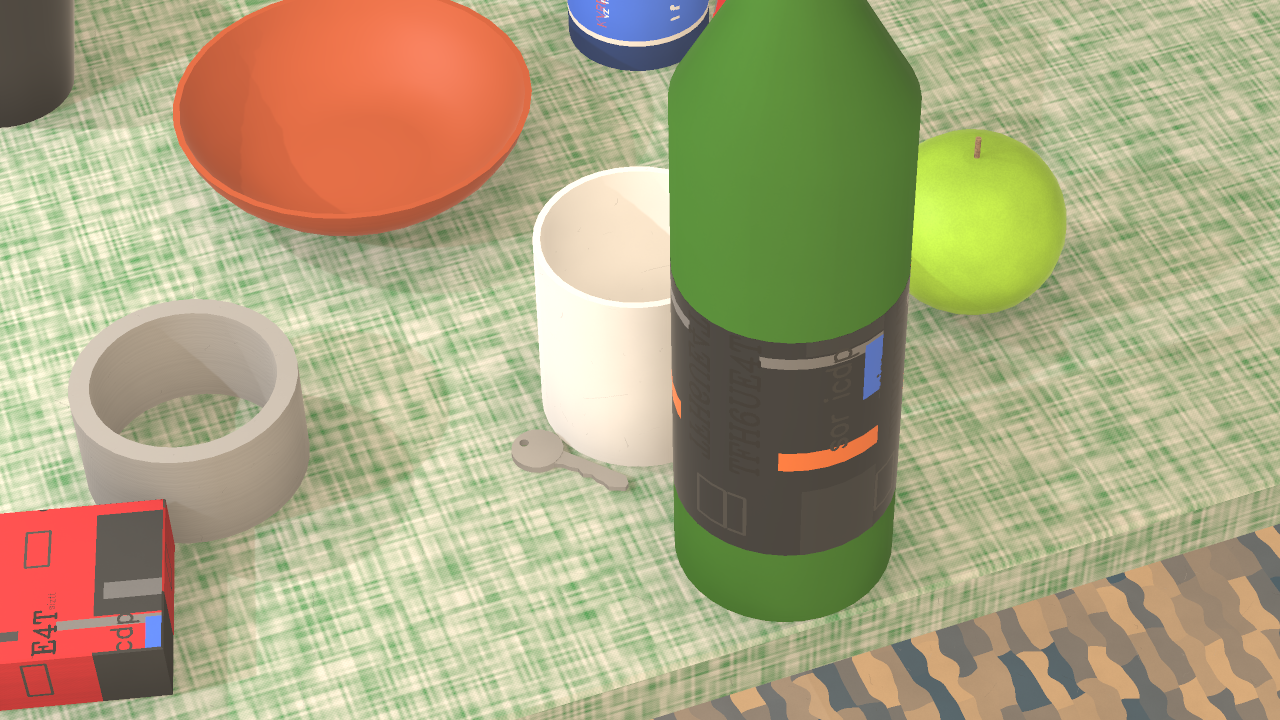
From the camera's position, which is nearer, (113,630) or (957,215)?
(113,630)

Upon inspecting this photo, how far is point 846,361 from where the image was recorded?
3.398 feet

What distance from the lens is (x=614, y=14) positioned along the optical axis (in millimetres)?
1351

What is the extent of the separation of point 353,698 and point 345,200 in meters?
0.283

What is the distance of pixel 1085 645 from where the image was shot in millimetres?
1903

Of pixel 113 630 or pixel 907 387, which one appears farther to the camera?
pixel 907 387

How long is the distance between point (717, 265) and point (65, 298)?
383mm

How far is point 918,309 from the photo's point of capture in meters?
1.255

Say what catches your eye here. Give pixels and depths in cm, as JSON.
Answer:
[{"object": "bowl", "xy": [352, 111], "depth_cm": 135.0}, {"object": "key", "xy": [553, 455], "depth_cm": 119.4}]

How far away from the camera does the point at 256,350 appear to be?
1.194 m

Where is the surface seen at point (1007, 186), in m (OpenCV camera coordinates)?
(0.154, -0.072, 1.204)

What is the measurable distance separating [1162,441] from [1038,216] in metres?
0.107

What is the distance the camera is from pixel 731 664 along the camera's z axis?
1131 mm

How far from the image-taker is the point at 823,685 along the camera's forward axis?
1.884 meters

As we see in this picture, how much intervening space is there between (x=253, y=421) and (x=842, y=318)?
263mm

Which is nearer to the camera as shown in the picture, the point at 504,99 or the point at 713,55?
the point at 713,55

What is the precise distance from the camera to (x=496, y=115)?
4.338 feet

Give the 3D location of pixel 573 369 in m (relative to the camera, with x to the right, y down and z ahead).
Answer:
(-0.027, 0.004, 1.166)
